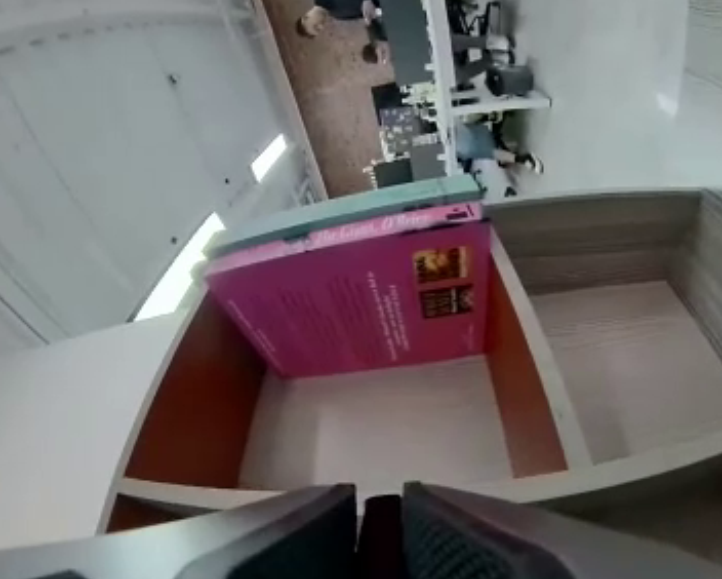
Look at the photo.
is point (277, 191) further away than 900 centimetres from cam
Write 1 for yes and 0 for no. 0
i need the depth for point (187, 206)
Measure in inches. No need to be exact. 102
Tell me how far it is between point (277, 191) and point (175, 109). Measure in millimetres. 1994
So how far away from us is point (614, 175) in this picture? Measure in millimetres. 1387
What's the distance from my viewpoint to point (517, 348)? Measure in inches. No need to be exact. 7
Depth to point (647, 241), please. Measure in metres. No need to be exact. 0.29
